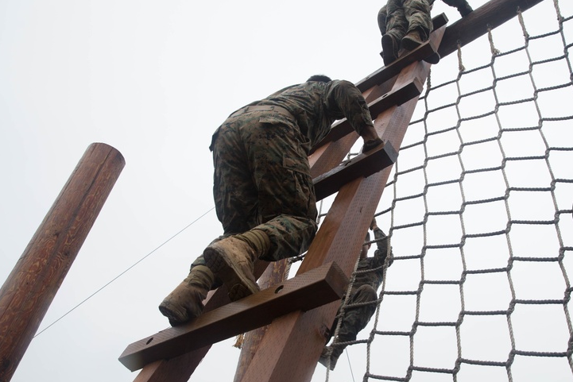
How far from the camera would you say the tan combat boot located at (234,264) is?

~84.9 inches

